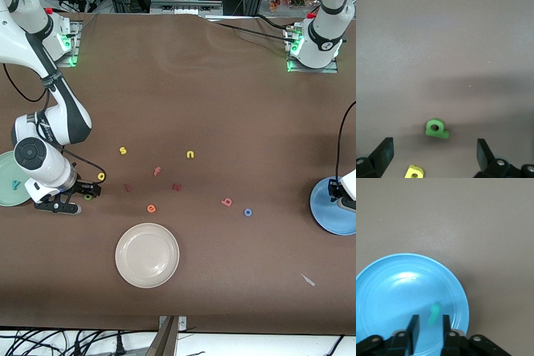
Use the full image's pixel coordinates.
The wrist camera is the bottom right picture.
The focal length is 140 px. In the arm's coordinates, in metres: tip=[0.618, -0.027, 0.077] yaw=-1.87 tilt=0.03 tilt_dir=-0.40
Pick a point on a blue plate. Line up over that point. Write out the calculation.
Blue plate: pixel (386, 289)
Going straight down, the gripper lands at: (433, 301)
Offset right in the picture: about -0.079 m
Offset up in the picture: about 0.024 m
Picture right, in the arm's axes = (cos(yaw), sin(yaw)) = (cos(-1.87), sin(-1.87)) = (-0.295, -0.956)
Picture up, in the arm's axes = (-sin(yaw), cos(yaw)) = (0.956, -0.295)
Move = offset right * picture right + offset up * picture up = -0.079 * (-0.295, -0.956) + 0.024 * (0.956, -0.295) = (0.046, 0.068) m
Target = tip + move = (0.618, -0.027) + (0.046, 0.068) = (0.664, 0.041) m
Distance to move = sqrt(0.046^2 + 0.068^2) = 0.082 m
Lined up before the move (within 0.02 m)? 0.082 >= 0.02, so no
